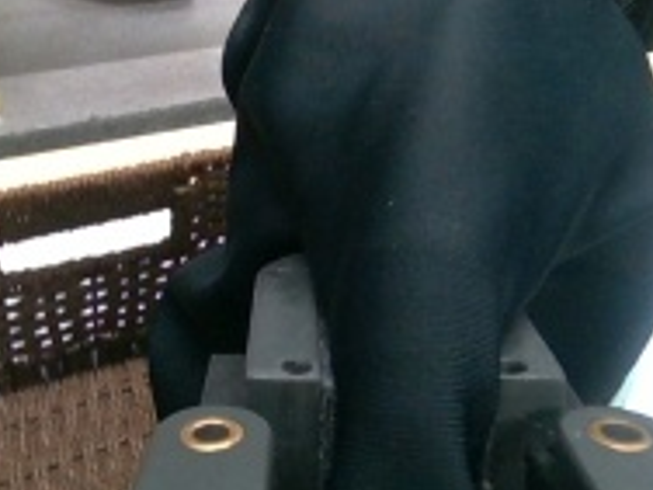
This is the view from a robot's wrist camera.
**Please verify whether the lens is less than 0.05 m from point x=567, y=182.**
No.

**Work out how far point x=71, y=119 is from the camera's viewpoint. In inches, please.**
60.0 in.

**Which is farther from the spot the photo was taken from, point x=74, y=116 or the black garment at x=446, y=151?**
Point x=74, y=116.

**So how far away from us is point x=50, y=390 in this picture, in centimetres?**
37.5 cm.

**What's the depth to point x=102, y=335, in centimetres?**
38.9 cm.

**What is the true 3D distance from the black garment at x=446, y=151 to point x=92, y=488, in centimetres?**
30.6 cm.

